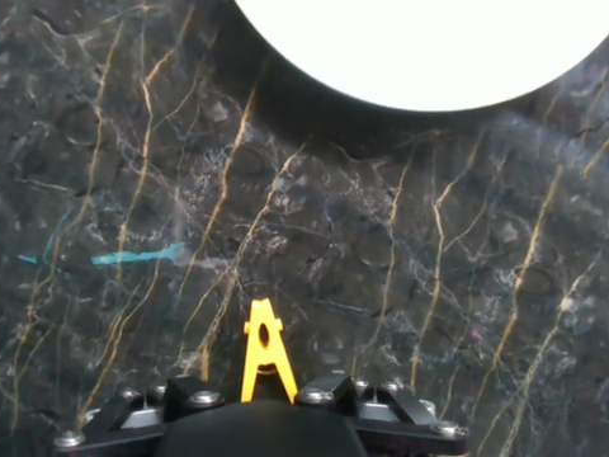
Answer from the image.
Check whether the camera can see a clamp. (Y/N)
Y.
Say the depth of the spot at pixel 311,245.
27.2cm.
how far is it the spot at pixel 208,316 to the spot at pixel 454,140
14.4cm.
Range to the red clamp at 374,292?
I can't tell, because I don't see any red clamp.
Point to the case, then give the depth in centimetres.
No case in view, so I can't say.
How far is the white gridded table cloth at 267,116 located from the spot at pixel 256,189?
I can't spot any white gridded table cloth.
